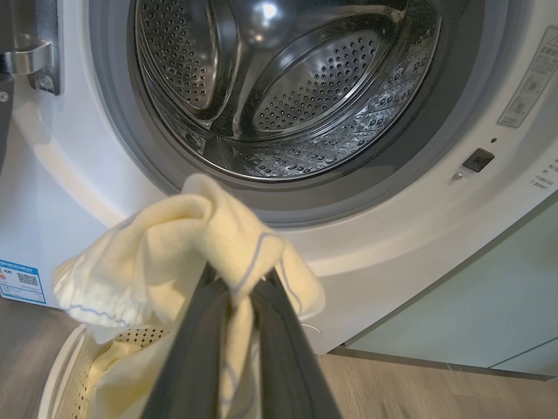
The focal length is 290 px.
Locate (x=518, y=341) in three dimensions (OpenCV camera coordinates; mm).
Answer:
(479, 266, 621)

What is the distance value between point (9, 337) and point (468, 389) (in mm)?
999

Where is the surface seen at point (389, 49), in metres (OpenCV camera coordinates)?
(0.203, -0.297, 0.545)

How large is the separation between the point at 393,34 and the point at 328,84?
13.6cm

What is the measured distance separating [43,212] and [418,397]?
31.71 inches

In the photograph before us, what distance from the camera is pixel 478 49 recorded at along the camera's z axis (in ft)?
0.766

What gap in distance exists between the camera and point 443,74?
284mm

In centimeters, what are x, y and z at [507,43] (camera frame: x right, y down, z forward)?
(17.4, -12.7, 22.8)

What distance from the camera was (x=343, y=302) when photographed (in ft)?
1.470

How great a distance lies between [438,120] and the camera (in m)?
0.288

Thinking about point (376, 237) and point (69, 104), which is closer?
point (69, 104)

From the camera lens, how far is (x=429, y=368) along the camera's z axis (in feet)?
2.465

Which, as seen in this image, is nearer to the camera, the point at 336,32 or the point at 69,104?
the point at 69,104

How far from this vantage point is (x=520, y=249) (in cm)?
38.7

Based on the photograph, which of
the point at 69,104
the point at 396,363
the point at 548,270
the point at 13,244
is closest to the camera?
the point at 69,104

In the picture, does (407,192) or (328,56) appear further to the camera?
(328,56)

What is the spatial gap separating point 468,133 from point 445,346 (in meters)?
0.498

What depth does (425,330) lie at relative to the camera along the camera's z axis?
542 mm

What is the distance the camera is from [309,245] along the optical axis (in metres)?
0.379

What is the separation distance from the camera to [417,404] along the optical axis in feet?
2.171

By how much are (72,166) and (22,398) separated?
357 millimetres

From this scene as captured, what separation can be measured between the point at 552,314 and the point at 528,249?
10.16 inches

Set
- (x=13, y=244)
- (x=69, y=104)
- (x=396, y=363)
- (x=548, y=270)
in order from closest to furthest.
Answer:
(x=69, y=104)
(x=13, y=244)
(x=548, y=270)
(x=396, y=363)
